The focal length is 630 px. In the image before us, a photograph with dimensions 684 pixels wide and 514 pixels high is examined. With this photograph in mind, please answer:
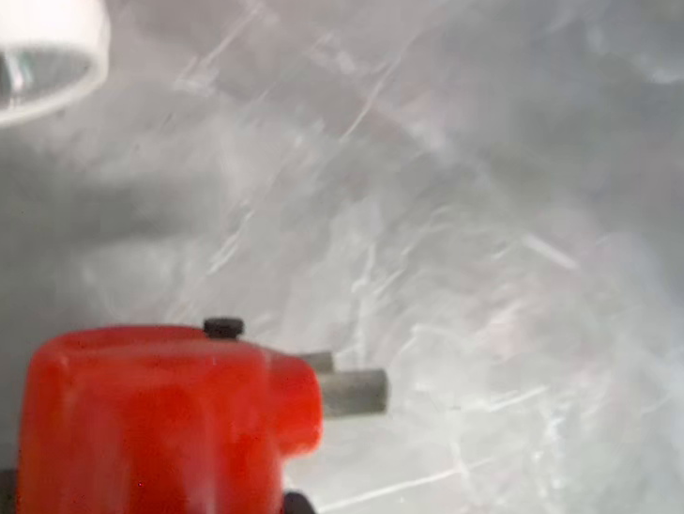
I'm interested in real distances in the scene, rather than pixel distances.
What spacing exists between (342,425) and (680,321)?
123 millimetres

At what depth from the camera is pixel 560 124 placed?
21.3 centimetres

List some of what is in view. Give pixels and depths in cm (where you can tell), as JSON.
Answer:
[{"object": "plug", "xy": [353, 387]}, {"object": "red flashlight", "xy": [146, 479], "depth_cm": 6.8}]

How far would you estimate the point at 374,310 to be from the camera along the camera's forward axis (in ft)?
0.57

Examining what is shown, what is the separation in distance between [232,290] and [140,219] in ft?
0.09

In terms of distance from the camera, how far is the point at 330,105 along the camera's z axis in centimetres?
16.8

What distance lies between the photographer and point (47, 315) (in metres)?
0.13

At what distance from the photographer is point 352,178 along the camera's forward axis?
17.1 centimetres

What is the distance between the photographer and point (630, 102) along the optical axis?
229 mm

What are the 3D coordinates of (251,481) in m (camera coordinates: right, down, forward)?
(-0.011, 0.024, 0.076)

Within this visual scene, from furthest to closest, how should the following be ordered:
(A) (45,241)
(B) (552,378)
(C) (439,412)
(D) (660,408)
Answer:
(D) (660,408) > (B) (552,378) > (C) (439,412) > (A) (45,241)

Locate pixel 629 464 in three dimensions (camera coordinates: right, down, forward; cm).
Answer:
(7.6, 5.3, 22.0)

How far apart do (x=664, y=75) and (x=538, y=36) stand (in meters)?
0.05

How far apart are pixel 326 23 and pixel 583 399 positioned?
124 millimetres

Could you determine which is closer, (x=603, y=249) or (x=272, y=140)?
(x=272, y=140)

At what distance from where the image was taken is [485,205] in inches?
7.69

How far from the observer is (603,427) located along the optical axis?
21.5 cm

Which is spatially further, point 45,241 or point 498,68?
point 498,68
